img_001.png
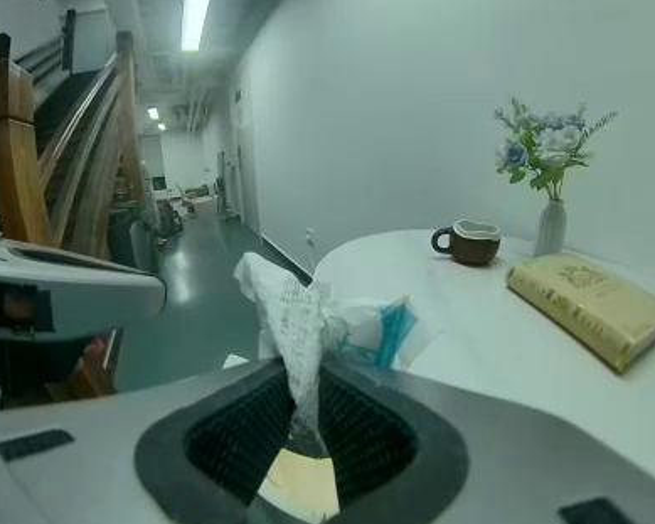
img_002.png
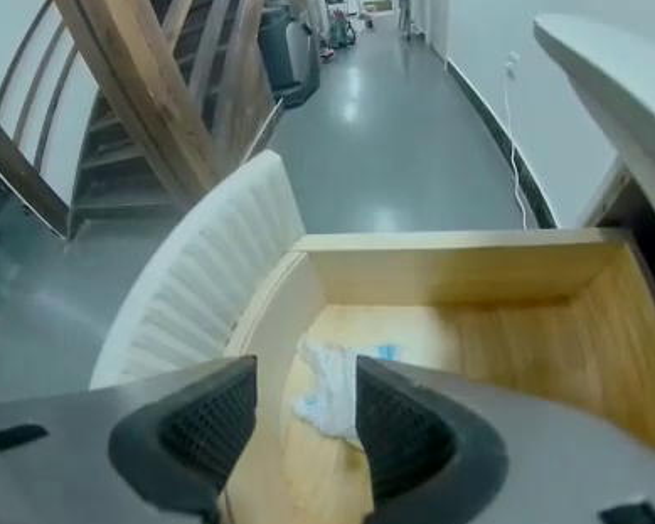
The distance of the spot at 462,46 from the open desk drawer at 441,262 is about 84.0 inches.
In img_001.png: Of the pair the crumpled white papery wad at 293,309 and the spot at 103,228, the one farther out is the spot at 103,228.
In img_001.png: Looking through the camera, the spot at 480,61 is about 21.1 inches away.
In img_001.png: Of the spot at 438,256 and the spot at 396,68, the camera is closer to the spot at 438,256.
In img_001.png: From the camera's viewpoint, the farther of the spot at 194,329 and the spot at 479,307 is the spot at 194,329.
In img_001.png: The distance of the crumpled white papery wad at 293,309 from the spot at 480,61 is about 33.3 inches.
